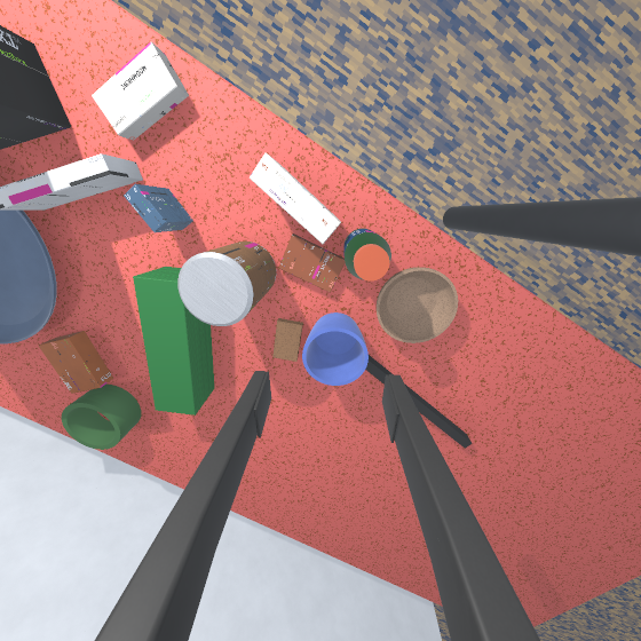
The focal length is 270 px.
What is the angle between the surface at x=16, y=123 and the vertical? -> approximately 0°
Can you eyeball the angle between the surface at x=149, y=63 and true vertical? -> approximately 90°
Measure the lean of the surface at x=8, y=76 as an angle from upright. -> approximately 0°
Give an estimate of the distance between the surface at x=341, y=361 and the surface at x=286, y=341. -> approximately 8.2 cm
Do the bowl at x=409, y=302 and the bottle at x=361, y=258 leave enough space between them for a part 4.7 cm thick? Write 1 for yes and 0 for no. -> 0
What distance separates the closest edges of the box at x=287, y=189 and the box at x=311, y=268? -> approximately 1.1 cm
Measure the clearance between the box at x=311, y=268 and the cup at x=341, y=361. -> approximately 3.0 cm
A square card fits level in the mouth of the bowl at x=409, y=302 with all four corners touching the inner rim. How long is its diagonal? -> approximately 9.0 cm
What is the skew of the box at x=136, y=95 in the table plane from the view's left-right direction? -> approximately 29°
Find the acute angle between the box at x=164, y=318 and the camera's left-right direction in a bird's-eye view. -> approximately 85°
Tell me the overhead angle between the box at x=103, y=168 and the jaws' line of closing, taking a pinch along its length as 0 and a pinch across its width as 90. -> approximately 14°
